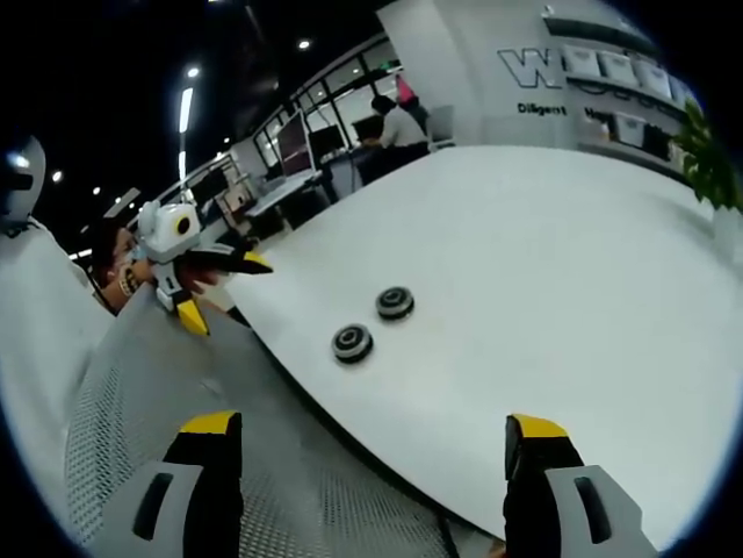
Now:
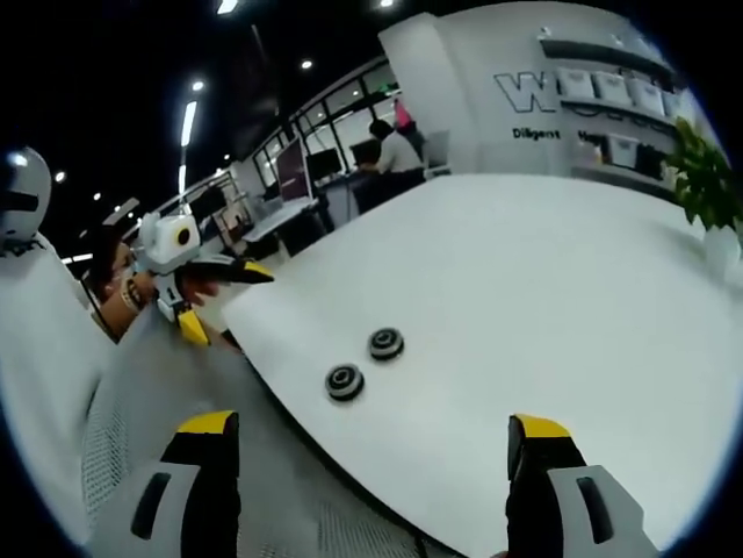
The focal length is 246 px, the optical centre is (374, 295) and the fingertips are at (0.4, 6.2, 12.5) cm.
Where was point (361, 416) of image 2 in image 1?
[369, 380]
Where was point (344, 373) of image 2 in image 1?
[351, 334]
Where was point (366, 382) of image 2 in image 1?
[375, 343]
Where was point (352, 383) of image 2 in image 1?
[360, 343]
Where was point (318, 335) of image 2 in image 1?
[322, 305]
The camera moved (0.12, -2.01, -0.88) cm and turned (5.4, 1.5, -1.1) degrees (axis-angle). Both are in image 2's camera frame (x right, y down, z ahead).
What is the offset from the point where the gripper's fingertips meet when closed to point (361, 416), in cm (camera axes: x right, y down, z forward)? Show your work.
Match in image 1: (369, 380)
Lens distortion: small
Without the rotation = (369, 380) rotated by (-5.4, -1.5, 1.1) degrees = (360, 407)
Parallax in y = 407 - 416 = -9 px, too small to triangulate
Depth by eye ~ 22.6 cm
Right of the camera ~ -1.3 cm
Down from the camera ~ 12.2 cm
From the fingertips = (right, down, depth) - fingertips = (-1.3, 12.2, 22.6) - (0.4, 6.2, 12.5) = (-1.7, 6.0, 10.1) cm
Between the fingers? no
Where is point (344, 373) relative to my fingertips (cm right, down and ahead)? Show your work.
Match in image 1: (351, 334)
Lens distortion: too large to triangulate
Depth by eye ~ 25.7 cm
Right of the camera ~ -3.3 cm
Down from the camera ~ 8.5 cm
From the fingertips = (right, down, depth) - fingertips = (-3.3, 8.5, 25.7) - (0.4, 6.2, 12.5) = (-3.7, 2.3, 13.2) cm
Between the fingers? no
